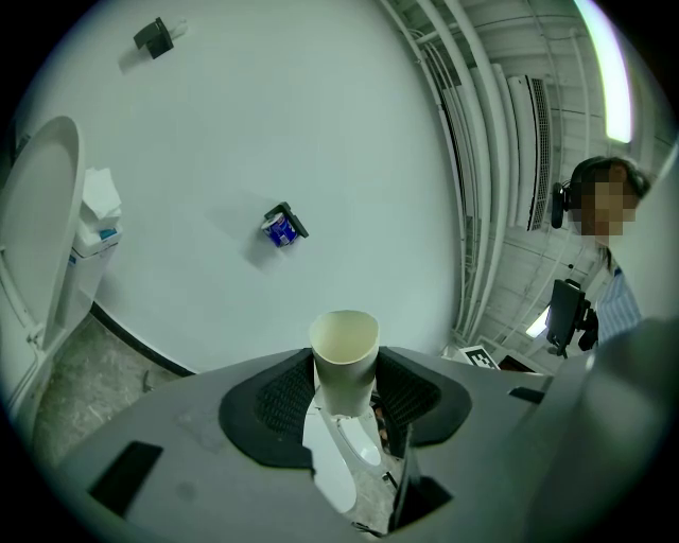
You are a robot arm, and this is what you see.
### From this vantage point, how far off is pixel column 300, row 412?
Its depth is about 7.3 cm.

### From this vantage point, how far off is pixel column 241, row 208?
Its depth is about 56.2 cm.

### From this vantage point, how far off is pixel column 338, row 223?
Its depth is about 82.2 cm.

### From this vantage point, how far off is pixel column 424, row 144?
Its depth is about 93.5 cm.

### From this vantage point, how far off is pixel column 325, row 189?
Its depth is about 71.7 cm.

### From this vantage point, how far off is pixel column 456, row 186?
Its depth is about 117.8 cm.

